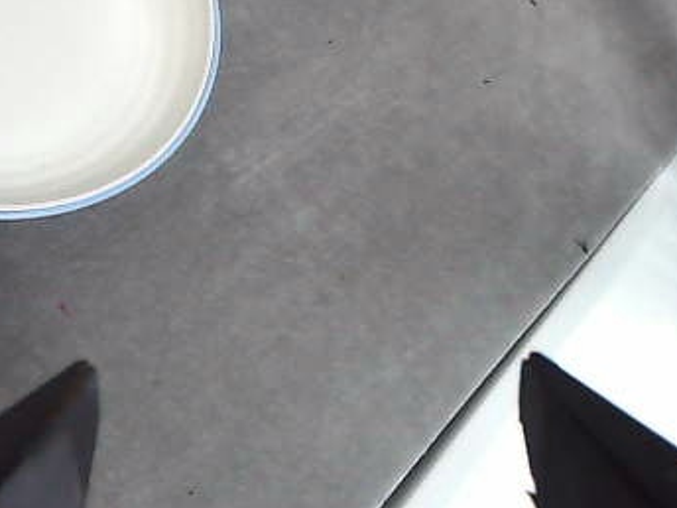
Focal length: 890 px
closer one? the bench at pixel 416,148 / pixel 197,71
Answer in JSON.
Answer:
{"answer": "pixel 197,71"}
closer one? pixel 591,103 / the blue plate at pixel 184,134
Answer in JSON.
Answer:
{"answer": "blue plate at pixel 184,134"}
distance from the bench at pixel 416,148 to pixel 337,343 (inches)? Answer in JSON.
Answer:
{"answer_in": 4.8}
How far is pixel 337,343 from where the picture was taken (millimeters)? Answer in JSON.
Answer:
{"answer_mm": 411}
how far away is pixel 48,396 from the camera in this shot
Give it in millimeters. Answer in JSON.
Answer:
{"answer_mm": 109}
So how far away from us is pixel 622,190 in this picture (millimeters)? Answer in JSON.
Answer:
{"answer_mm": 534}
